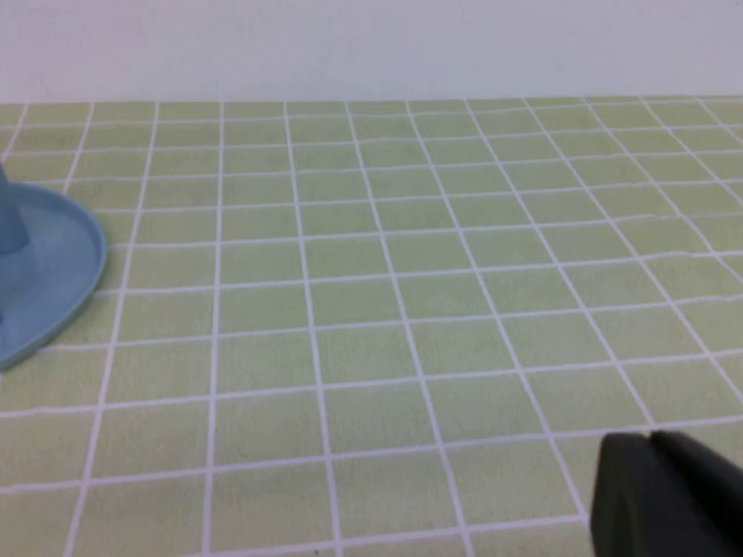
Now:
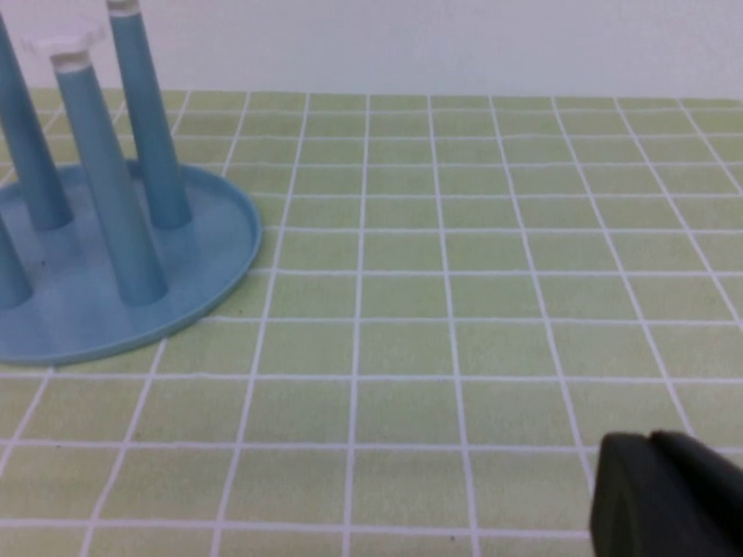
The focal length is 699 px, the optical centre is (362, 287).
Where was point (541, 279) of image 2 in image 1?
[401, 280]
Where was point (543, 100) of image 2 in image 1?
[397, 104]
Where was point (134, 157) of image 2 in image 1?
out of view
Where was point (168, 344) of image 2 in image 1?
[5, 379]
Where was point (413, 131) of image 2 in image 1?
[270, 139]
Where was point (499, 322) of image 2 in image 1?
[360, 326]
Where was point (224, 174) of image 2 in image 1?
[66, 191]
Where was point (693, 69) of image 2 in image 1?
[534, 70]
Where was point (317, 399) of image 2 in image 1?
[172, 424]
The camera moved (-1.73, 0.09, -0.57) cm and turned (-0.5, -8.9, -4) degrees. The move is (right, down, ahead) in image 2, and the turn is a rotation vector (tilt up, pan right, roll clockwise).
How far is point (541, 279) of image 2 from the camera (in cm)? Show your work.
Match in image 1: (401, 280)
Lens distortion: small
With the camera's turn undone = (401, 280) rotated by (0.5, 8.9, 4) degrees = (512, 280)
Parallax in x = 512 − 541 = -29 px
Pixels from centre = 512 − 362 = 150 px
Depth = (focal length × move right − pixels from centre × move ahead) ÷ parallax = (699 × (-1.73) − 150 × (-0.57)) ÷ (-29) = (-1209.27 − (-85.5)) ÷ (-29) = -1123.77 ÷ (-29) = 38.8 cm
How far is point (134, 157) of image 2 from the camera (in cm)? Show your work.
Match in image 1: out of view, so can't triangulate
Depth ≈ 50.2 cm
